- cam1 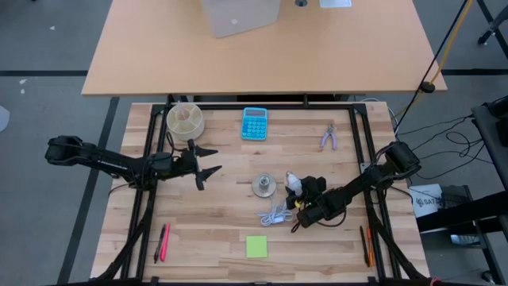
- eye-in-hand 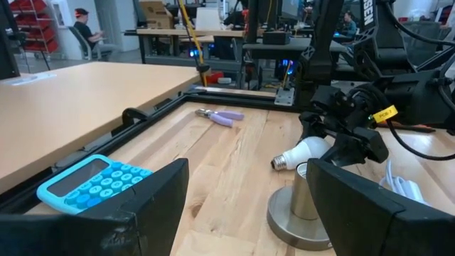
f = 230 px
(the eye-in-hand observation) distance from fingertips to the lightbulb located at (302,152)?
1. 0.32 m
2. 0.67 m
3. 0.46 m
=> 1
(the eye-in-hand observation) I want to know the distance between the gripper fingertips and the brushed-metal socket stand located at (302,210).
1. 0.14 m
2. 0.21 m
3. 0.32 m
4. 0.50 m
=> 2
